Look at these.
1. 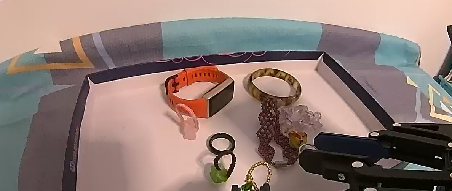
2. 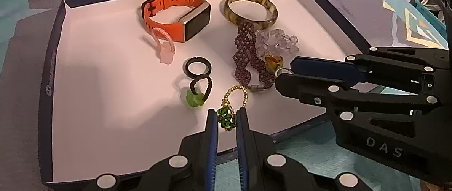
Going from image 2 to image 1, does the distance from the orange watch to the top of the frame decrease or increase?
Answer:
increase
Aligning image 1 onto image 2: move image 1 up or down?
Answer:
up
